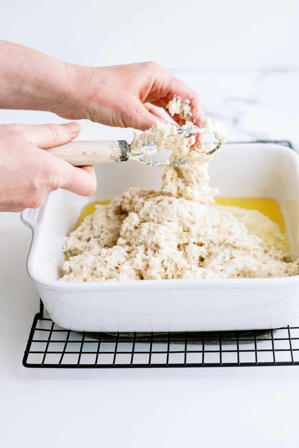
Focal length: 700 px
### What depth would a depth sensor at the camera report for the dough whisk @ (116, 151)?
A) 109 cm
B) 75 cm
B) 75 cm

